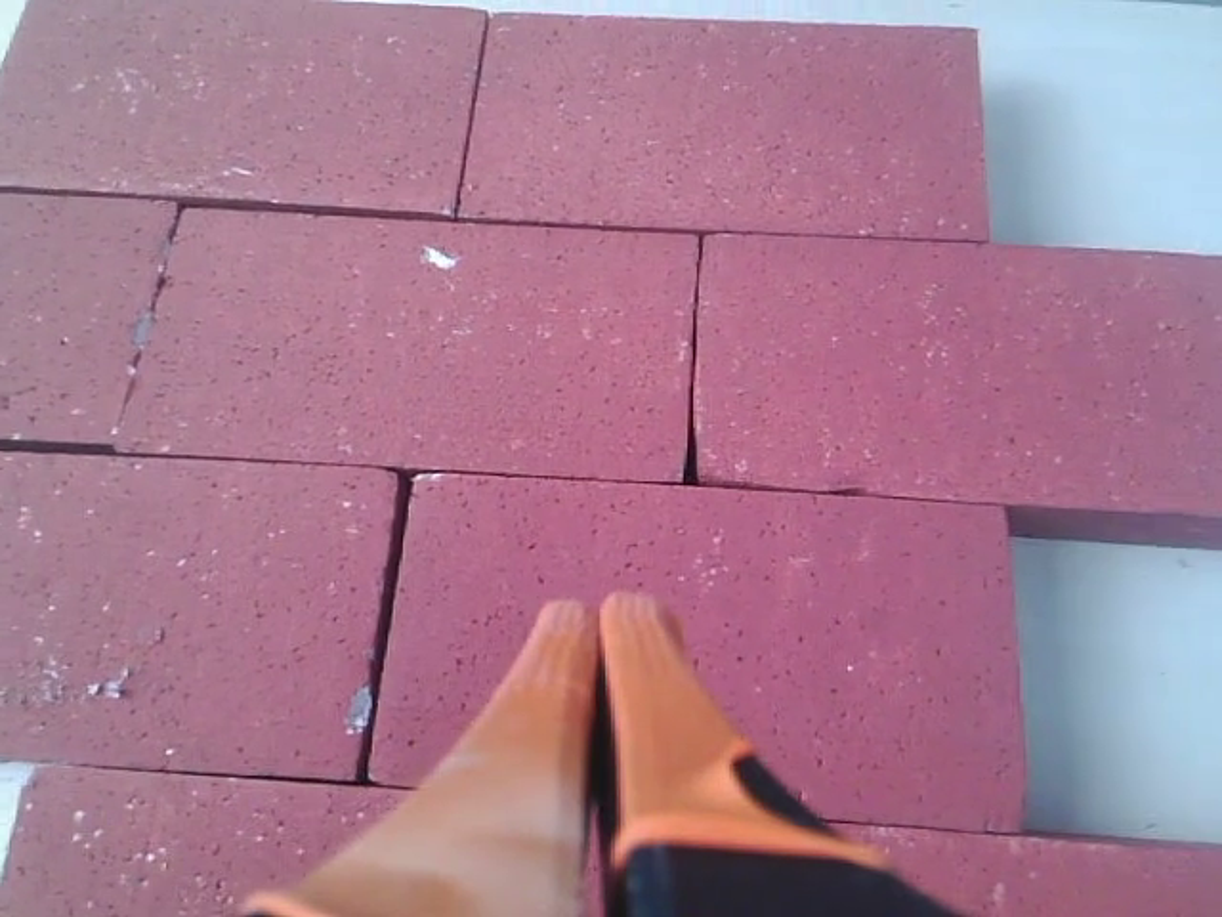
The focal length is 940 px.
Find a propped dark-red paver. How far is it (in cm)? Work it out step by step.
Pixel: (193, 602)
Edge pixels: (182, 769), (199, 463)
Apparent size = sqrt((199 - 182)^2 + (769 - 463)^2) = 306 px
Physical size: about 11.9 cm
Distance = focal length * physical size / apparent size = 940 * 11.9 / 306 = 36.6 cm
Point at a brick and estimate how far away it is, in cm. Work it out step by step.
Pixel: (613, 123)
Edge pixels: (475, 118), (983, 135)
Apparent size = sqrt((983 - 475)^2 + (135 - 118)^2) = 508 px
Physical size: about 23.6 cm
Distance = focal length * physical size / apparent size = 940 * 23.6 / 508 = 43.7 cm
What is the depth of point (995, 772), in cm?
34.2
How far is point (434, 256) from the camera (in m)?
0.425
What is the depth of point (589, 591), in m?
0.369
